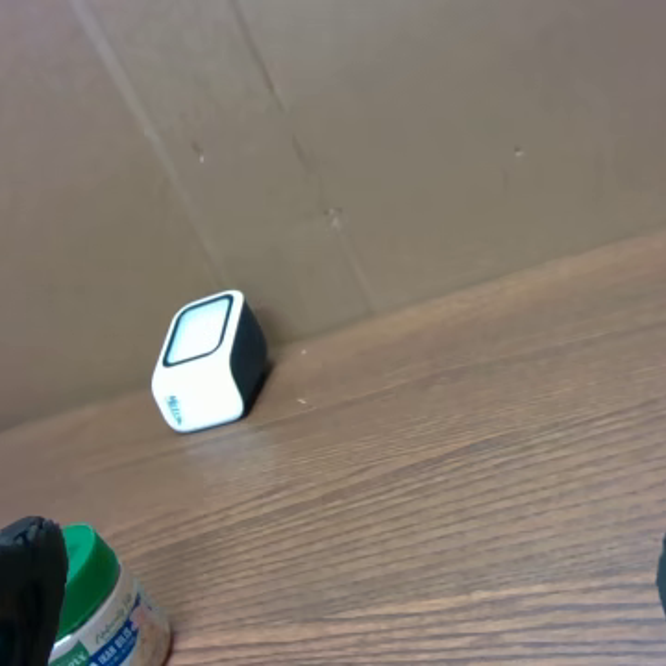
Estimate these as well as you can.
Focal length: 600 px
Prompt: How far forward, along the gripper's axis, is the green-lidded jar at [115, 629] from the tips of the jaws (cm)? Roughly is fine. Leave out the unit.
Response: 15

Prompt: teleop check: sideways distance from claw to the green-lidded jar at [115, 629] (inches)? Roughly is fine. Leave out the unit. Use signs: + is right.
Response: -5

